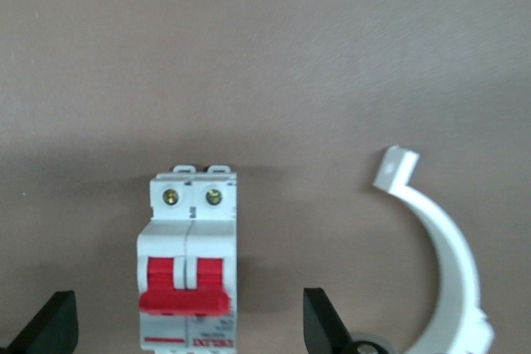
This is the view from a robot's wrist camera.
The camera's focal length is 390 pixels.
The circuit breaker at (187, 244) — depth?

approx. 14.1 centimeters

